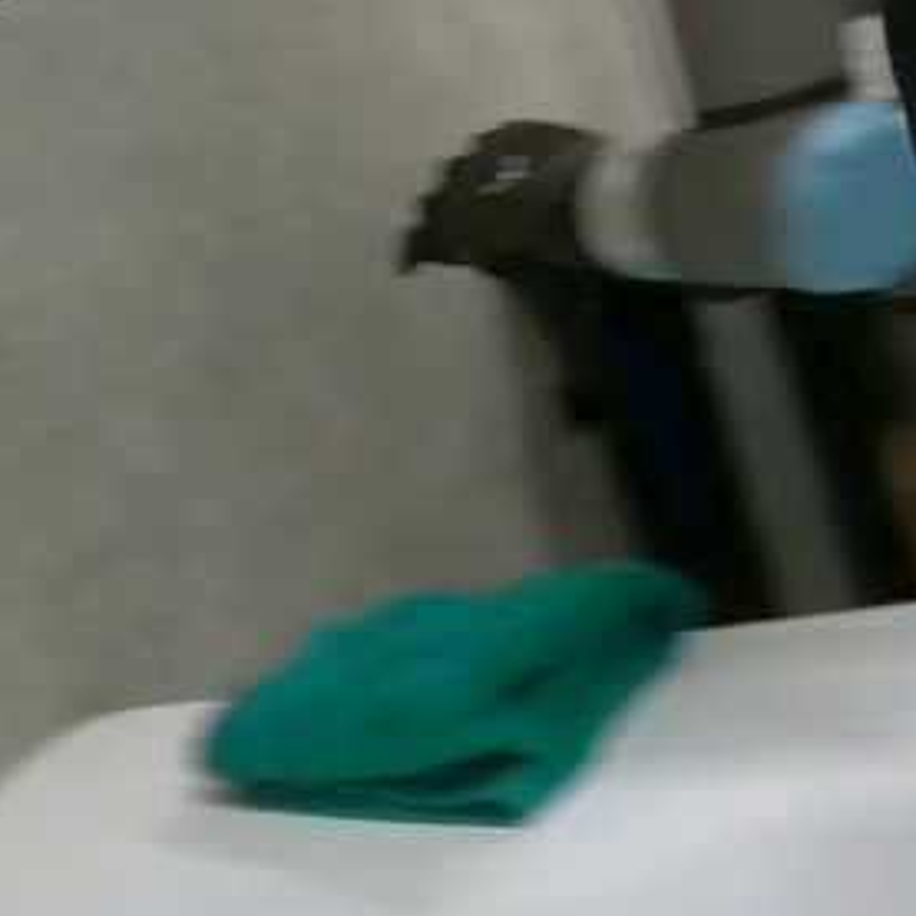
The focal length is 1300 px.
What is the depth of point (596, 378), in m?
1.957
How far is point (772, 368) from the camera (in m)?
1.646
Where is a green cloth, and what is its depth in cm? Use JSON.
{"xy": [448, 702], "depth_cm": 57.5}
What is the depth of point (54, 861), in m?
0.703
